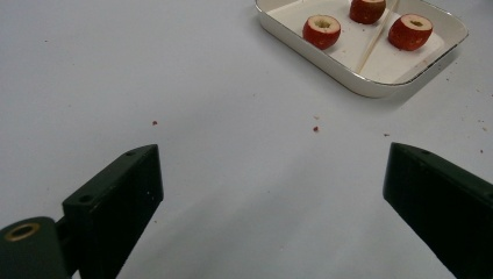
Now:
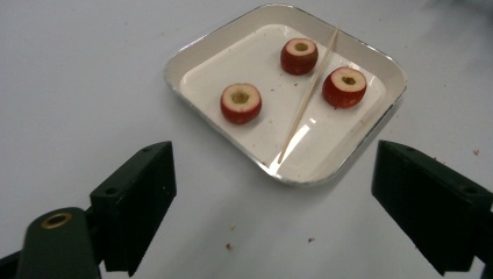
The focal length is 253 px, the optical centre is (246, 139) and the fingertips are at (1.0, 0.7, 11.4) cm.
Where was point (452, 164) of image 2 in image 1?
out of view
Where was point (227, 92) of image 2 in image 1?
[311, 19]
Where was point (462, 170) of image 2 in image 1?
out of view
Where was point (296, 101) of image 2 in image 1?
[364, 41]
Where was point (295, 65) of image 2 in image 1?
[366, 12]
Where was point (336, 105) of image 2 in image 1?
[401, 47]
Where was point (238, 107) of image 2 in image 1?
[323, 29]
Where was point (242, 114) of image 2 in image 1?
[325, 36]
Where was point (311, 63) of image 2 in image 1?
[379, 12]
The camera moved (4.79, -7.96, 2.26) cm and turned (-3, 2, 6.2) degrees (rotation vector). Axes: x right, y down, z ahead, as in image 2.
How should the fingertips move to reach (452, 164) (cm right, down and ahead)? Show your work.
Match in image 1: out of view, so can't triangulate
Depth by eye ≈ 17.6 cm
Right of the camera ≈ 14.5 cm
Down from the camera ≈ 1.7 cm
From the fingertips = (right, down, depth) - fingertips = (14.5, 1.7, 17.6) - (1.0, 0.7, 11.4) = (13.5, 1.0, 6.2) cm
If I closed now, would that point be between the fingertips? no
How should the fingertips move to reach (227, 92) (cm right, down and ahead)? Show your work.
Match in image 1: (311, 19)
Lens distortion: small
Corrected for the turn = (311, 19) rotated by (3, -2, -6.2) degrees = (289, -3)
Disparity in y = -3 - 92 = -95 px
Pixels from centre = -3 - 139 = -142 px
Depth = (focal length × move down - pixels from centre × move ahead) / disparity = (253 × (-7.96) - (-142) × 2.26) / (-95) = (-2013.88 - (-320.92)) / (-95) = -1692.96 / (-95) = 17.8 cm
Right of the camera = (x - centre x) × depth / focal length = (227 - 246) × 17.8 / 253 = -1.3 cm
Down from the camera = (y - centre y) × depth / focal length = (92 - 139) × 17.8 / 253 = -3.3 cm
From the fingertips = (right, down, depth) - fingertips = (-1.3, -3.3, 17.8) - (1.0, 0.7, 11.4) = (-2.3, -4.0, 6.4) cm
If I closed now, would that point be between the fingertips? no
